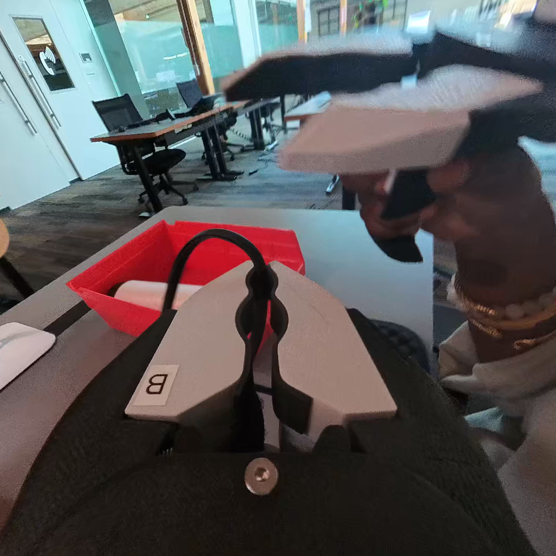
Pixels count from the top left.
The camera sees point x=498, y=377 at a depth of 0.24 metres.
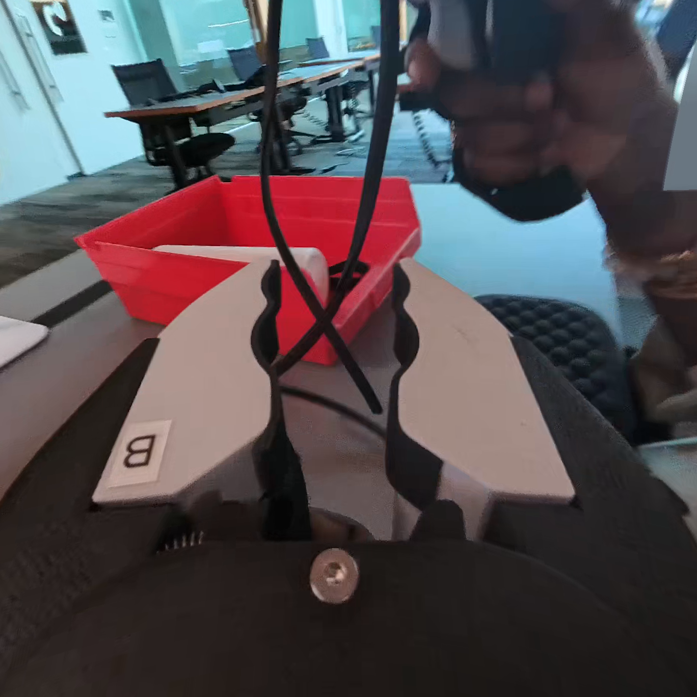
The camera sees point x=39, y=321 at a depth of 0.48 metres.
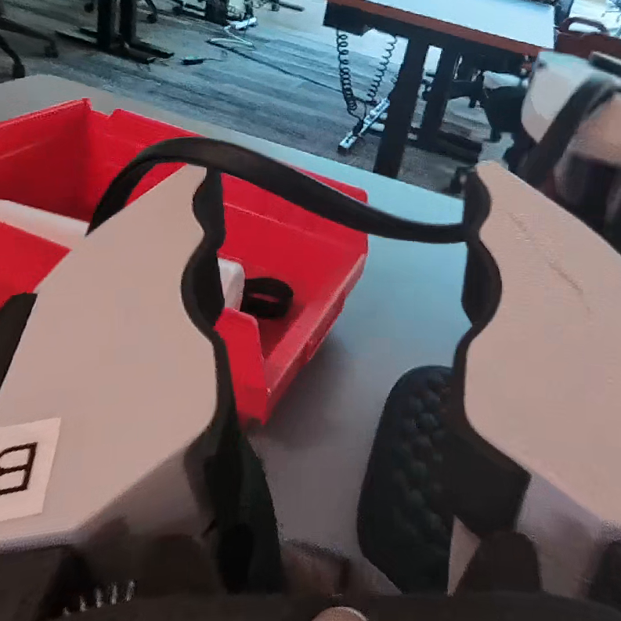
The camera sees point x=427, y=603 at a depth of 0.06 metres.
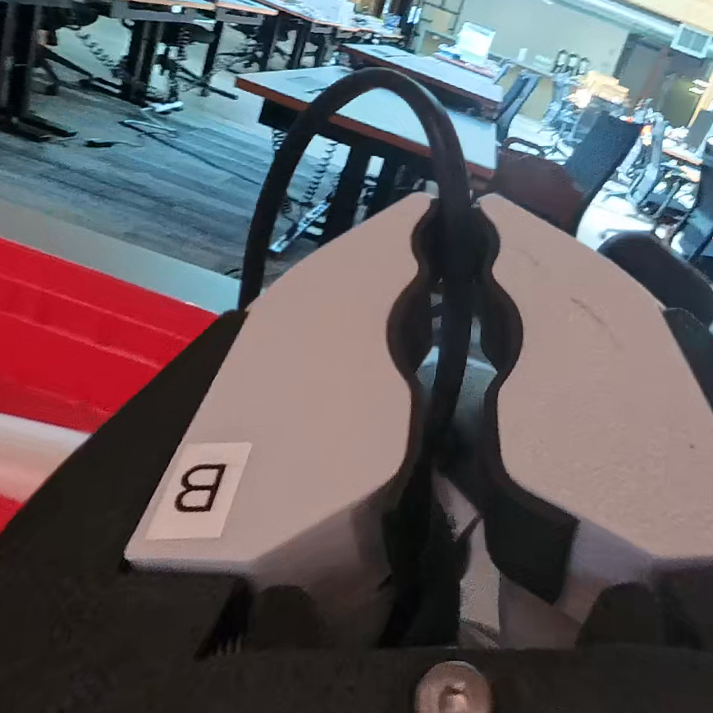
The camera sees point x=599, y=543 at a depth of 0.07 metres.
